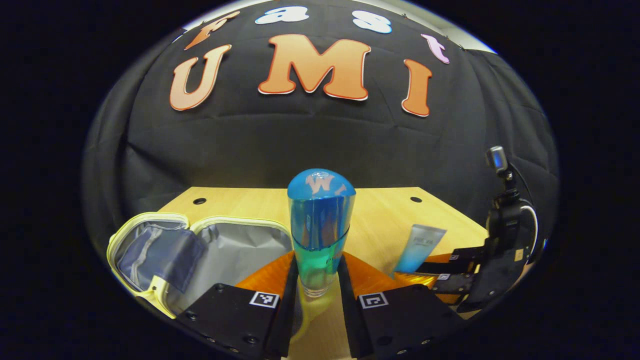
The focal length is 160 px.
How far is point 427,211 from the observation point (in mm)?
525

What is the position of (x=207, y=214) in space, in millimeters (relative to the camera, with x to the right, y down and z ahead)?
(-380, 118, 440)

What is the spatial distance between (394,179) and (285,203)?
0.508 metres

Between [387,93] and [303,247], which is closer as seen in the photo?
[303,247]

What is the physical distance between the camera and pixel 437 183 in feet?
2.146

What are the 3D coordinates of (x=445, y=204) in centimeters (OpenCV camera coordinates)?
(59.4, 10.8, 58.3)

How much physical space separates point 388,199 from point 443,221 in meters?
0.258

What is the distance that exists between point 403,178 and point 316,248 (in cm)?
73.9

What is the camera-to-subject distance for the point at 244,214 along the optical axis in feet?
1.559

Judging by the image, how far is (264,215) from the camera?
1.591 ft

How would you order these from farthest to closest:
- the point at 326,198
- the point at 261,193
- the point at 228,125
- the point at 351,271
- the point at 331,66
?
the point at 261,193
the point at 228,125
the point at 331,66
the point at 351,271
the point at 326,198

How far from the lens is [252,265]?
0.267m

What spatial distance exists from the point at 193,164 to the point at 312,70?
653mm

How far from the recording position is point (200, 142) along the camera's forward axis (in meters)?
0.503

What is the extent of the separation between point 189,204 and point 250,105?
1.621 ft

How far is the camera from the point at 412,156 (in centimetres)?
64.7

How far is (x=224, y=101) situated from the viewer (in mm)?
440

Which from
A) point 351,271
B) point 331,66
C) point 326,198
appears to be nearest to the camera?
point 326,198

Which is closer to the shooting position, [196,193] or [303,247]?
[303,247]

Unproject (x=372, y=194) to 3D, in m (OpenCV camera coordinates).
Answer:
(0.230, 0.051, 0.672)

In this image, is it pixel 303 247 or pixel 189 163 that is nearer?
pixel 303 247

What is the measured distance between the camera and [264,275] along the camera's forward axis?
0.092 metres

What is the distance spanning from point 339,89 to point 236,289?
61.0cm
